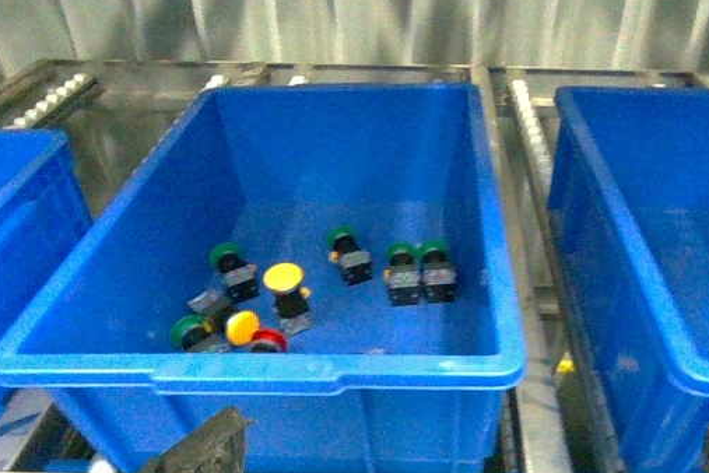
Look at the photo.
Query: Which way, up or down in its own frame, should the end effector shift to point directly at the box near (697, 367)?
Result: down
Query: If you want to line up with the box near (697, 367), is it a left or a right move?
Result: right
